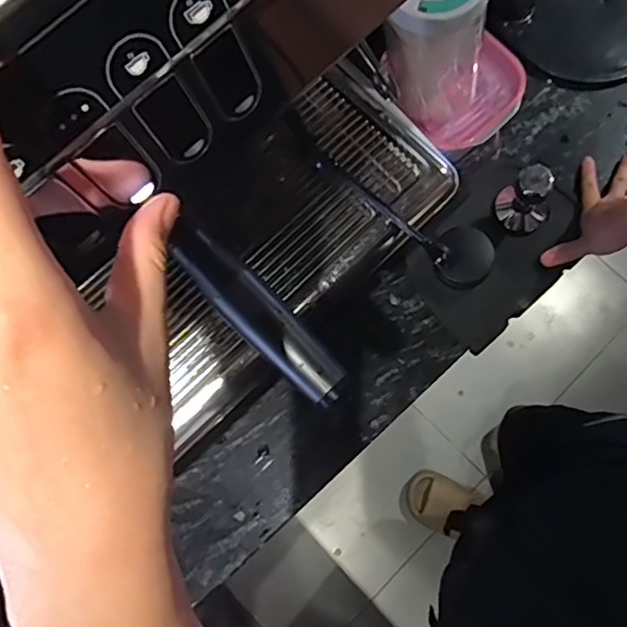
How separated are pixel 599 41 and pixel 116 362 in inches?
30.04

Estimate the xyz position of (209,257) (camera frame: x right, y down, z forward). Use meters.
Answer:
(-0.057, -0.031, 0.348)

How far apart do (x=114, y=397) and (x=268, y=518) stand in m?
0.474

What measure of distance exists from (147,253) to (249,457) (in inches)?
17.99

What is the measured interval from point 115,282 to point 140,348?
2.6 cm

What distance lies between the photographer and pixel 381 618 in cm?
133.3

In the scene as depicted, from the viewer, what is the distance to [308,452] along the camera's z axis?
24.35 inches

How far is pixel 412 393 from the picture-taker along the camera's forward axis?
2.022 feet

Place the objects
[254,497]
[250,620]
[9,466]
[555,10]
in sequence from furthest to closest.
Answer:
[250,620] > [555,10] > [254,497] > [9,466]

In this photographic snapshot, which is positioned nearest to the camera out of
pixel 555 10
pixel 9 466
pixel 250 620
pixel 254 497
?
pixel 9 466

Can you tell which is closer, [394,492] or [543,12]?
[543,12]

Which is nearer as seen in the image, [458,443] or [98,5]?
[98,5]

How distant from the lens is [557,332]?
149.9 centimetres

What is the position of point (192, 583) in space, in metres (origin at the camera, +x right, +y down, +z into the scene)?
(-0.117, 0.271, 0.595)

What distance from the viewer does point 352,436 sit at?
613 millimetres

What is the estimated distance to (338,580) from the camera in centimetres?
135.8

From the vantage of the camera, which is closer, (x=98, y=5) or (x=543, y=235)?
(x=98, y=5)

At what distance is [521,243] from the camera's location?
62.8cm

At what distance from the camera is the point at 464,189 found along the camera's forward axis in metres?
0.646

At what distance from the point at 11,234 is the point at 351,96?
395mm

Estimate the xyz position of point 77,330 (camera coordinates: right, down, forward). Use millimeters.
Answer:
(-61, 5, 165)

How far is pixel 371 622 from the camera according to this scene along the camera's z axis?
4.365 ft

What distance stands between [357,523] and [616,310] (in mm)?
861
